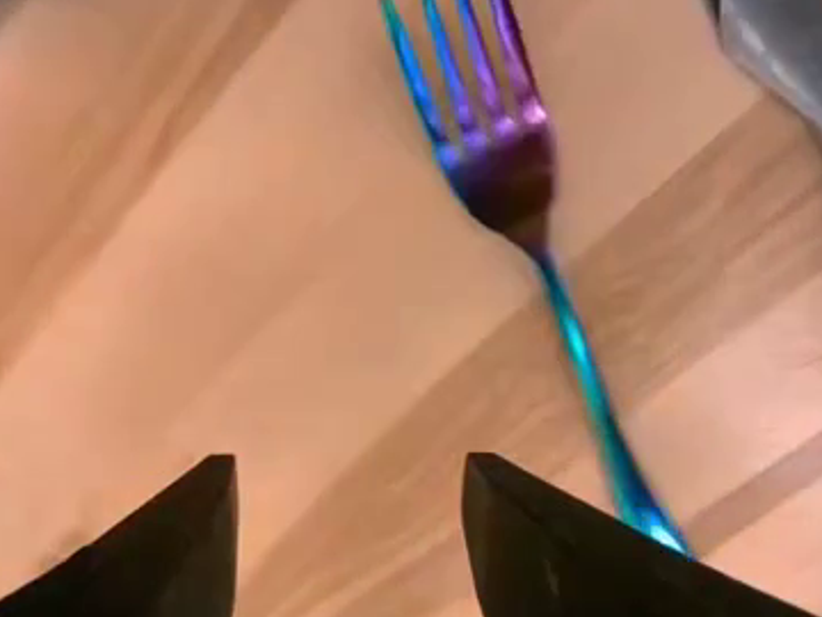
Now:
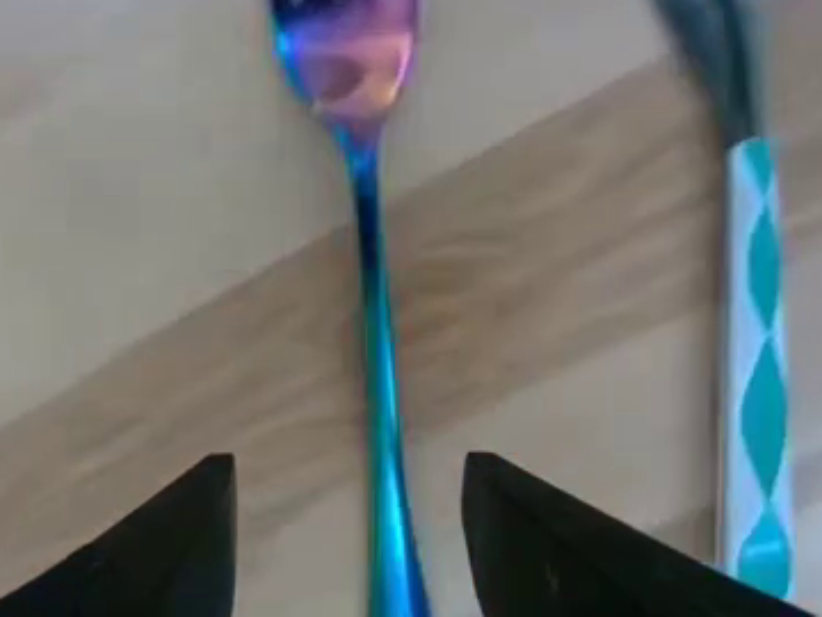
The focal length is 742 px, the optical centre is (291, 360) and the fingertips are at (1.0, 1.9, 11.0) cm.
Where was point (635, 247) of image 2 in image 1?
[772, 234]
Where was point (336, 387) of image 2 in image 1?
[557, 394]
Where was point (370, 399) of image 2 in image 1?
[581, 397]
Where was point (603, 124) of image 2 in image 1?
[726, 158]
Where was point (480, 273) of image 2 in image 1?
[651, 289]
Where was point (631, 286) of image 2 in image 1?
[775, 261]
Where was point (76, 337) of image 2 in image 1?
[369, 411]
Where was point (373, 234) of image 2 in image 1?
[557, 289]
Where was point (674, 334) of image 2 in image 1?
[820, 285]
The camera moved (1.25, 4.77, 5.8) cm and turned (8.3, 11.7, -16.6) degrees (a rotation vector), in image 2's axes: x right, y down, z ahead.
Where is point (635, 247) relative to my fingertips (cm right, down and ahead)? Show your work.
Same point in image 1: (772, 234)
Lens distortion: small
Corrected for the turn = (772, 234) rotated by (-8.3, -11.7, 16.6) degrees = (580, 456)
Shift in y = 456 - 247 = 209 px
Pixels from centre = 456 - 360 = 96 px
Depth = (focal length * move down - pixels from centre * move ahead) / shift = (742 * 4.77 - 96 * 5.8) / 209 = (3539.34 - 556.8) / 209 = 2982.54 / 209 = 14.3 cm
Right of the camera = (x - centre x) * depth / focal length = (635 - 291) * 14.3 / 742 = 6.6 cm
Down from the camera = (y - centre y) * depth / focal length = (247 - 360) * 14.3 / 742 = -2.2 cm
Offset = (right, down, depth) - fingertips = (6.6, -2.2, 14.3) - (1.0, 1.9, 11.0) = (5.6, -4.1, 3.3) cm
Is that point where the fingertips would close? no
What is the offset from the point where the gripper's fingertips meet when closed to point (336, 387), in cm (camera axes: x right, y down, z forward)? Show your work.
Same point in image 1: (557, 394)
Lens distortion: small
Corrected for the turn = (557, 394) rotated by (-8.3, -11.7, 16.6) degrees = (366, 550)
Shift in y = 550 - 387 = 163 px
Pixels from centre = 550 - 360 = 190 px
Depth = (focal length * move down - pixels from centre * move ahead) / shift = (742 * 4.77 - 190 * 5.8) / 163 = (3539.34 - 1102) / 163 = 2437.34 / 163 = 15.0 cm
Right of the camera = (x - centre x) * depth / focal length = (336 - 291) * 15.0 / 742 = 0.9 cm
Down from the camera = (y - centre y) * depth / focal length = (387 - 360) * 15.0 / 742 = 0.5 cm
Offset = (right, down, depth) - fingertips = (0.9, 0.5, 15.0) - (1.0, 1.9, 11.0) = (-0.1, -1.4, 4.0) cm
Is that point where the fingertips would close? no
